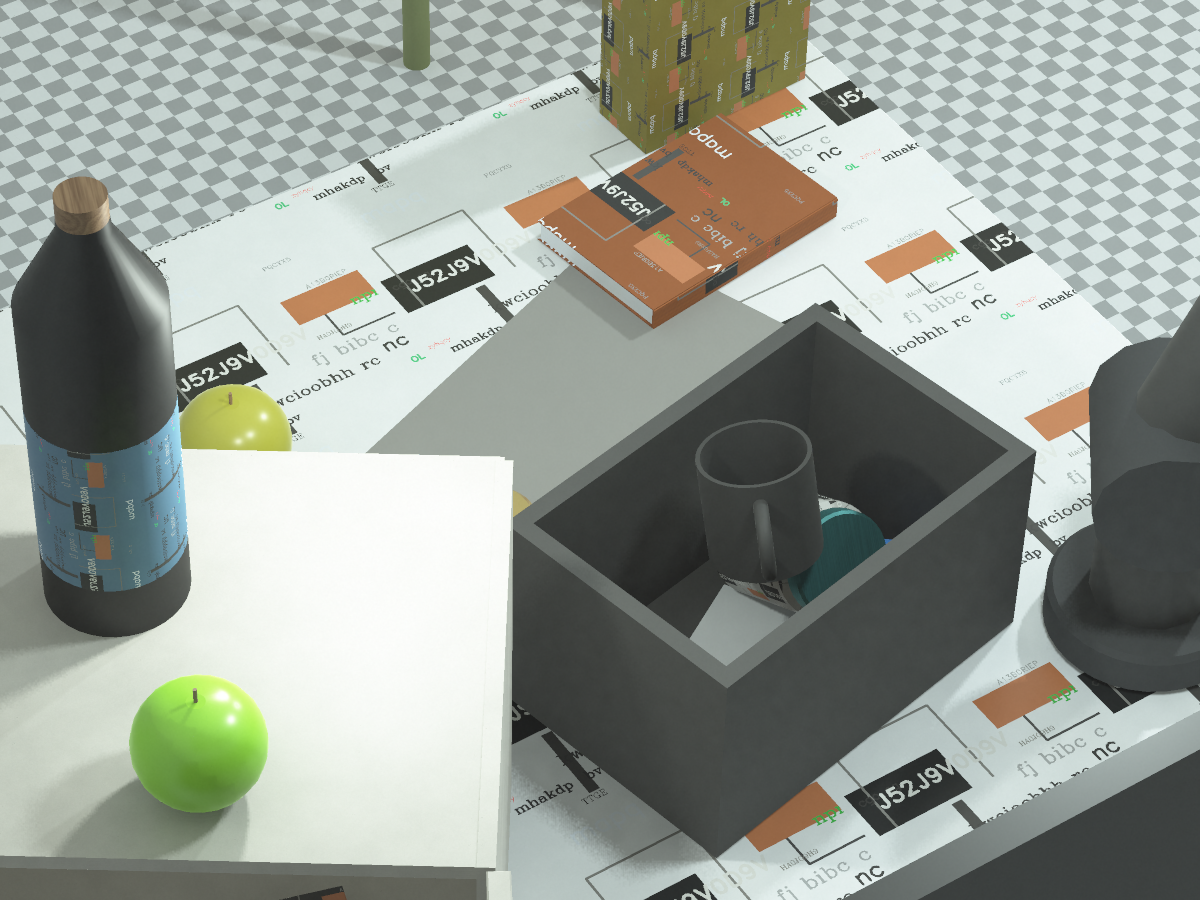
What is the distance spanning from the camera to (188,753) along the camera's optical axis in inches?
89.25

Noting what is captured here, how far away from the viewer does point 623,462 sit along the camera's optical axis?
2.711 m

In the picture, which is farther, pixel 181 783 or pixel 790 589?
pixel 790 589

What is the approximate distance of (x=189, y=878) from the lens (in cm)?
265.9

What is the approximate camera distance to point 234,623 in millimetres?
2418

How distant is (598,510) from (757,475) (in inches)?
4.33

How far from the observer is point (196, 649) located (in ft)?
7.884

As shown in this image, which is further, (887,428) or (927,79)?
(927,79)

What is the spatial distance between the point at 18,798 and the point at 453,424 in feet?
2.355

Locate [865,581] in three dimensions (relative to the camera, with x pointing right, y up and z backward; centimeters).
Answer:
(17.1, -8.5, -263.6)

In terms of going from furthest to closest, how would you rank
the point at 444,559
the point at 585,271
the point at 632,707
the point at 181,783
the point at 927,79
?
1. the point at 927,79
2. the point at 585,271
3. the point at 632,707
4. the point at 444,559
5. the point at 181,783

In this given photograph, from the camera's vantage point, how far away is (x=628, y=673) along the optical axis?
8.694 feet

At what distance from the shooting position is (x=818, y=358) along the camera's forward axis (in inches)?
111.29

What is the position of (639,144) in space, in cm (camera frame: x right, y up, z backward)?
(3.1, 23.8, -318.2)

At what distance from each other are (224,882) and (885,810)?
1.450ft

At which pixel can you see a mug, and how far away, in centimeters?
[759, 501], 265.2 centimeters

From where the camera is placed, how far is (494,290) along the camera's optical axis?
307.0 cm

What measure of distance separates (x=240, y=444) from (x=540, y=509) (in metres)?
0.285
